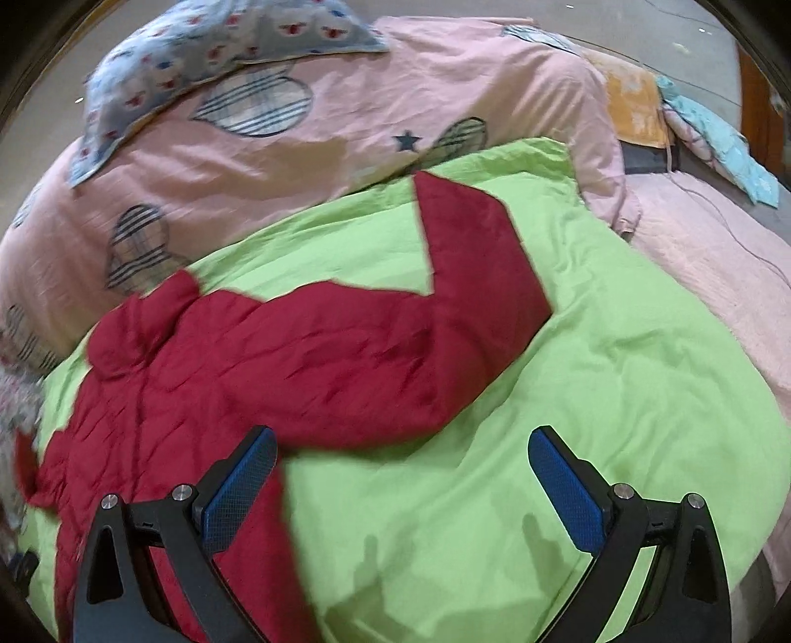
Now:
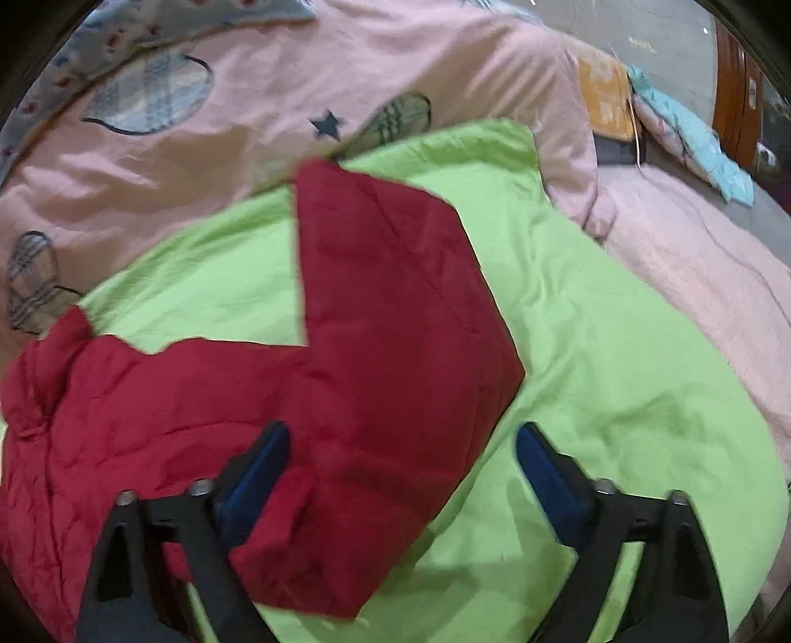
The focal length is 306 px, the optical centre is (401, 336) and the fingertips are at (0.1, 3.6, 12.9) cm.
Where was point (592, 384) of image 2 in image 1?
[600, 317]
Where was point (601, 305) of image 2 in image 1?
[612, 273]
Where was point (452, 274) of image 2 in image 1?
[504, 246]
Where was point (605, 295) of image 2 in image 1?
[615, 267]
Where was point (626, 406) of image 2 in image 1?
[624, 333]
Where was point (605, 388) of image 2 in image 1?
[609, 319]
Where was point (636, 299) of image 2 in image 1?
[640, 271]
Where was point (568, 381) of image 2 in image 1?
[583, 315]
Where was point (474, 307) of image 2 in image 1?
[518, 268]
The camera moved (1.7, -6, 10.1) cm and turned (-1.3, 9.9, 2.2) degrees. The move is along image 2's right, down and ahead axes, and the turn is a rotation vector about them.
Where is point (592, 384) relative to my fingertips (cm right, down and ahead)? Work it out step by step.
Match in image 1: (600, 317)
Lens distortion: too large to triangulate
Depth ≈ 16.9 cm
Right of the camera ≈ 12.5 cm
Down from the camera ≈ 3.1 cm
Offset = (right, down, depth) − fingertips = (12.5, 3.1, 16.9) − (0.1, 3.6, 12.9) = (12.4, -0.5, 4.0) cm
Is that point where the fingertips would close? no
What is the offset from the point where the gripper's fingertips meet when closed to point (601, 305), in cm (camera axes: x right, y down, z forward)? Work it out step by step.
Match in image 1: (612, 273)
Lens distortion: too large to triangulate
Depth ≈ 20.5 cm
Right of the camera ≈ 16.0 cm
Down from the camera ≈ -2.4 cm
Offset = (right, down, depth) − fingertips = (16.0, -2.4, 20.5) − (0.1, 3.6, 12.9) = (15.9, -6.0, 7.6) cm
Is that point where the fingertips would close? no
